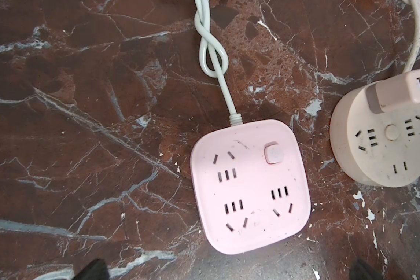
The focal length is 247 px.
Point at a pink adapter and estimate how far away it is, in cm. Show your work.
Location: (409, 92)
Opposite edges: (407, 72), (414, 103)
Span in the image = √((414 − 407)² + (103 − 72)²) = 32 px
True span ≈ 2.5 cm
Distance = focal length × true span ÷ span in the image = 247 × 2.5 ÷ 32 = 19.3 cm
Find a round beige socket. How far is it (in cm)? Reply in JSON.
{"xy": [380, 140], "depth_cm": 24.4}
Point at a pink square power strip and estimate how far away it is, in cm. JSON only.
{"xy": [249, 186], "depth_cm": 21.1}
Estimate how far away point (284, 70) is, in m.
0.26
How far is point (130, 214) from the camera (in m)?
0.22
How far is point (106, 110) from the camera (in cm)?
22.1
